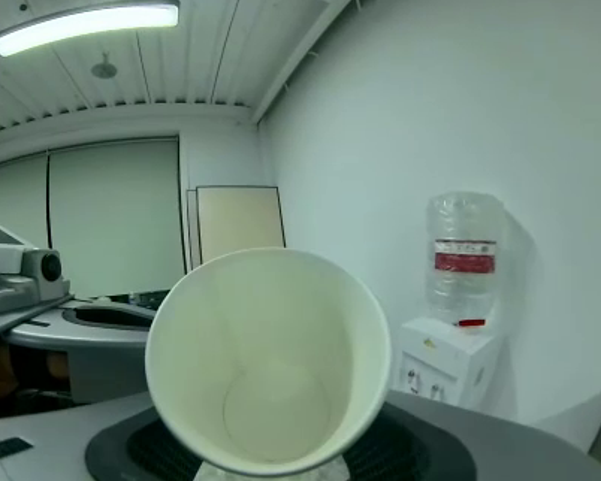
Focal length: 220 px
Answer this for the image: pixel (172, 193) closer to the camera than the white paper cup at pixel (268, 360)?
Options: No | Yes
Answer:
No
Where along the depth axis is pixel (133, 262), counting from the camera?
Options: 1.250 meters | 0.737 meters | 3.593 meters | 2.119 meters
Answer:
2.119 meters
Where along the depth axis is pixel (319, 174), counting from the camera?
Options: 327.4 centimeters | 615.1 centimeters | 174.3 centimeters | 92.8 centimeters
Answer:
174.3 centimeters
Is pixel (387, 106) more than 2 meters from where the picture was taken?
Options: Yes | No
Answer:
No
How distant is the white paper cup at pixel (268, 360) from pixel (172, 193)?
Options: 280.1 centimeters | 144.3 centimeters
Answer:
280.1 centimeters
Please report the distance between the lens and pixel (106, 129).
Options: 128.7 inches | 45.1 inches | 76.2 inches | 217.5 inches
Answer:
76.2 inches
